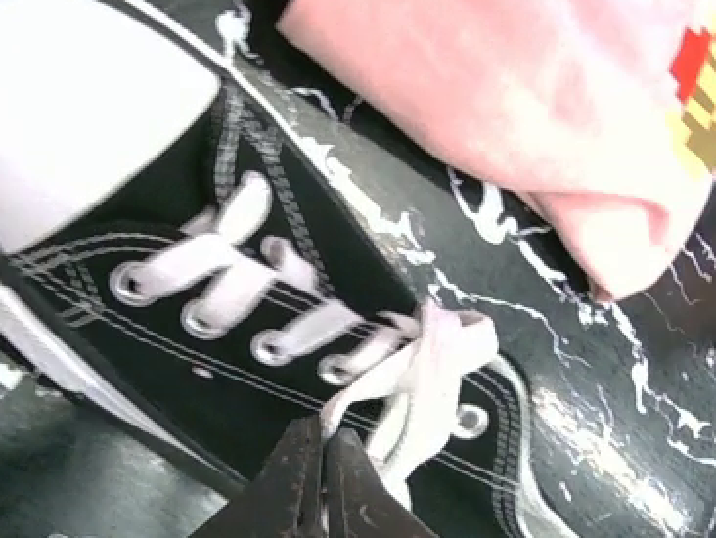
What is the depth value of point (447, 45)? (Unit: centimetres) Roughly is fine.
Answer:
approximately 25 centimetres
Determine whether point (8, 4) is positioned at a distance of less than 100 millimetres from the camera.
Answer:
no
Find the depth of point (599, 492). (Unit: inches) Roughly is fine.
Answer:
approximately 12 inches
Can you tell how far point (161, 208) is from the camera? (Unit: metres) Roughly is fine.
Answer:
approximately 0.17 metres
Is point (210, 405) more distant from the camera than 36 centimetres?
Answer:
no
